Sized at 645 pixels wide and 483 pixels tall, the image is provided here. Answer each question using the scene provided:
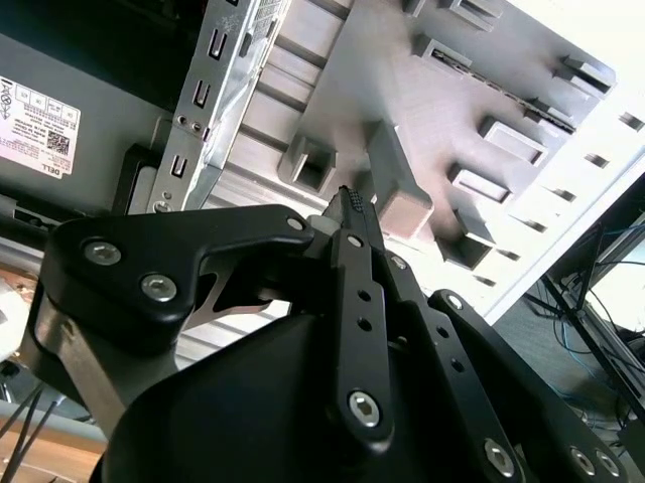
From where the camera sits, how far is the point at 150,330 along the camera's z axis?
7.1cm

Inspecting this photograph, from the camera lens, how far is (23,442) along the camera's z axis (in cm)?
51.8

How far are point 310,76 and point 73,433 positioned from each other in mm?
926

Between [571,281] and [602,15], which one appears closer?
[602,15]

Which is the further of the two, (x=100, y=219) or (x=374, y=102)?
(x=374, y=102)

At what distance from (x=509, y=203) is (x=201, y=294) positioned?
13.93 inches

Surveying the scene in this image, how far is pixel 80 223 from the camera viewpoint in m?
0.080

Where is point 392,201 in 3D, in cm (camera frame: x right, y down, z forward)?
(4.0, -2.1, 22.6)

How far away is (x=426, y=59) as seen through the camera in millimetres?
293

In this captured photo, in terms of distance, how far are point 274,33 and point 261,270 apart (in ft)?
0.769

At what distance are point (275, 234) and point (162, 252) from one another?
0.032m

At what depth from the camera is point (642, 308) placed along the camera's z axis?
4.419ft

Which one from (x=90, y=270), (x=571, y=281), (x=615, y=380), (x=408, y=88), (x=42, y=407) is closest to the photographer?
(x=90, y=270)

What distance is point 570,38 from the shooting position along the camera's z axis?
1.007 feet

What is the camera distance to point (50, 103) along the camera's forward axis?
18.8 cm

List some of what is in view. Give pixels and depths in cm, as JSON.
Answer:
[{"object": "computer case", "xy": [218, 91], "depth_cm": 17.0}, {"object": "holder plate", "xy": [454, 132], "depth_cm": 34.3}]

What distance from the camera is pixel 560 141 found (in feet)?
1.132

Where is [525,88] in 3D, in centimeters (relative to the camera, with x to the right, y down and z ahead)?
(16.7, -12.3, 32.3)
